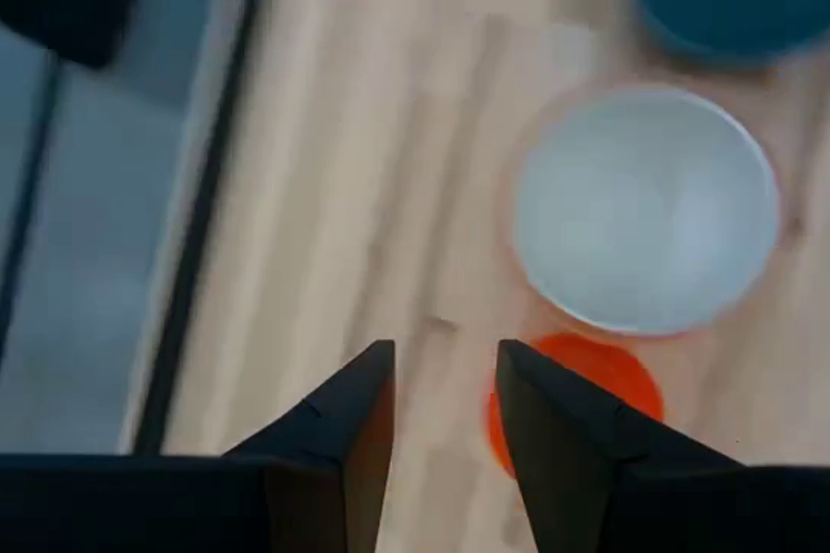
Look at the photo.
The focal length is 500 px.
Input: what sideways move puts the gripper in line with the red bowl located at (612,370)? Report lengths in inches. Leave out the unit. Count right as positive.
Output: 5.7
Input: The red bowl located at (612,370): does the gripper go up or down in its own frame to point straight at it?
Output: down
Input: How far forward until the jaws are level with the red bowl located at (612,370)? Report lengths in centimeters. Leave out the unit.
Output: 21.7
